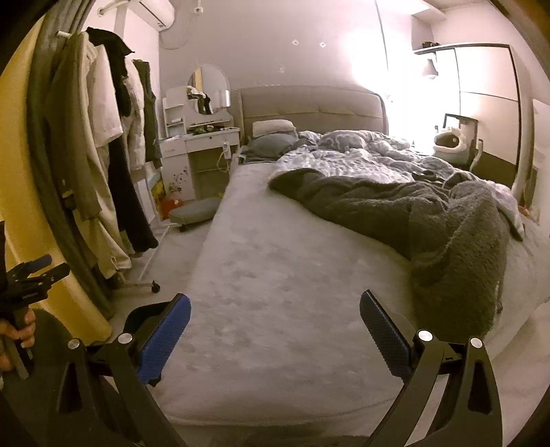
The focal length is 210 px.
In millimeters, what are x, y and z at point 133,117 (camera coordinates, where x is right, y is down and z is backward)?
(-762, -619, -831)

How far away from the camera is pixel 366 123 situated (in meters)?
1.785

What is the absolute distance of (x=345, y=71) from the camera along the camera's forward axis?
166.9 cm

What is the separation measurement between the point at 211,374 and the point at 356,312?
0.224 metres

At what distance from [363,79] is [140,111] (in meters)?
2.161

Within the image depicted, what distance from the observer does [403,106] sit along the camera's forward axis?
71.21 inches

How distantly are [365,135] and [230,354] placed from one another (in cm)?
179.0

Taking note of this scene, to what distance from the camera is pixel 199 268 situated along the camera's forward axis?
425mm

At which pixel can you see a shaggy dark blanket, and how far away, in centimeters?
[447, 220], 27.0 centimeters

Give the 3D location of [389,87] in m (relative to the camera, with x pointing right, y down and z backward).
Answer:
(1.326, -1.659, -1.739)

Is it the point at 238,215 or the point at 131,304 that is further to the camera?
the point at 131,304

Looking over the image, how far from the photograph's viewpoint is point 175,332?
3.50 inches

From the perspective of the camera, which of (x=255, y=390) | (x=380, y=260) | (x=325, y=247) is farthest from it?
(x=325, y=247)

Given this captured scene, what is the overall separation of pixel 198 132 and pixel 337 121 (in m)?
1.305

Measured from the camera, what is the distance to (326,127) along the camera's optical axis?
176.6 centimetres

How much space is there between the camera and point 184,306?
0.338 feet

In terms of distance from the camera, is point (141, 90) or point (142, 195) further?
point (142, 195)

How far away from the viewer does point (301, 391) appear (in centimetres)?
19.4
